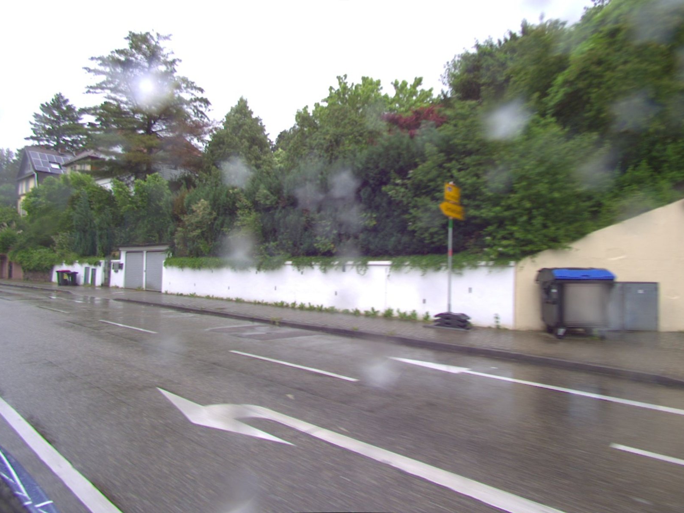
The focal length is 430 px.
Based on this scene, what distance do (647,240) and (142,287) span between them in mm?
22180

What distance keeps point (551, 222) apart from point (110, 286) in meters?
23.0

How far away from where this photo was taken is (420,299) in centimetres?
1161

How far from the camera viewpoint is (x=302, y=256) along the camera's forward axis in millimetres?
14865

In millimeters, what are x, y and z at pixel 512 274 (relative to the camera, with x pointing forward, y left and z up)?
(9901, -3974, -403)

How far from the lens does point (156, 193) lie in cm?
2816

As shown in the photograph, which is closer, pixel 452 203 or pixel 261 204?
pixel 452 203

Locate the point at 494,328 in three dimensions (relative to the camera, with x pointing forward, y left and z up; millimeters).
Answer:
(10012, -3590, -1644)

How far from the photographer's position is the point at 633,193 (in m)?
10.2

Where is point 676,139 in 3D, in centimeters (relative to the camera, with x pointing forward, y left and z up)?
(1104, -875, 298)

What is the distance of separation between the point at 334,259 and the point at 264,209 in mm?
4683

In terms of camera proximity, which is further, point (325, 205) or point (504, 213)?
point (325, 205)

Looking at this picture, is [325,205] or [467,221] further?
[325,205]

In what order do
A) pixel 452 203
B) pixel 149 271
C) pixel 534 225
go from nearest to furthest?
pixel 534 225 → pixel 452 203 → pixel 149 271

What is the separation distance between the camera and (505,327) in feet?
32.4

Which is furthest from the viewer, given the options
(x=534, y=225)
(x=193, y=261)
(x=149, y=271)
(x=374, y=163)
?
(x=149, y=271)

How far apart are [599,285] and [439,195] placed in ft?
14.4

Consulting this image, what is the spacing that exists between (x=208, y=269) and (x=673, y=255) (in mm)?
16529

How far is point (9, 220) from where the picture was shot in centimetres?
5298

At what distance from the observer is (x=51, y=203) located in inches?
1546

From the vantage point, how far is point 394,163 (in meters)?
12.2

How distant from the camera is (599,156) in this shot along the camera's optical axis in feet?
30.6

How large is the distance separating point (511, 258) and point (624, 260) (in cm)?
258
